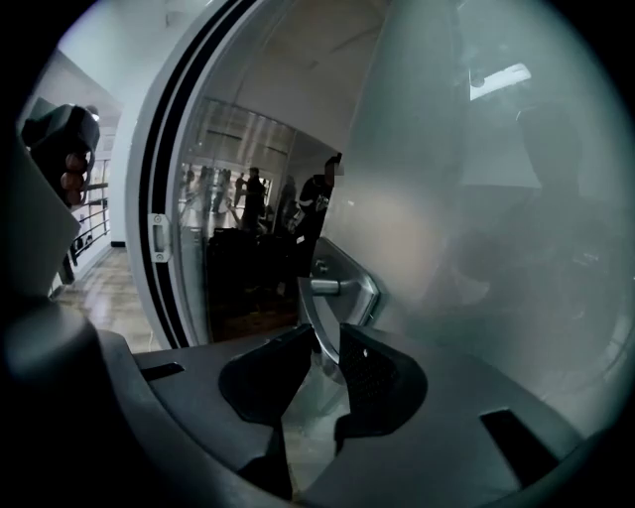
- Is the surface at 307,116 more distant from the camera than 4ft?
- Yes.
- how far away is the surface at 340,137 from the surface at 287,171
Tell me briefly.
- Close to 4.8ft.
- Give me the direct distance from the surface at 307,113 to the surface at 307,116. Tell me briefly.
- Roughly 0.2ft.
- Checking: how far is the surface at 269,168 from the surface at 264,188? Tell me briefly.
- Straight line: 1.2ft.
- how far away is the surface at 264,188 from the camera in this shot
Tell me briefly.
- About 8.5ft from the camera.
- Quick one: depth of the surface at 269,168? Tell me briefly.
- It's about 8.1ft away.
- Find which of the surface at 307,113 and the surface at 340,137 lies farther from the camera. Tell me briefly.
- The surface at 340,137, by depth.
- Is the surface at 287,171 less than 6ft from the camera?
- No.
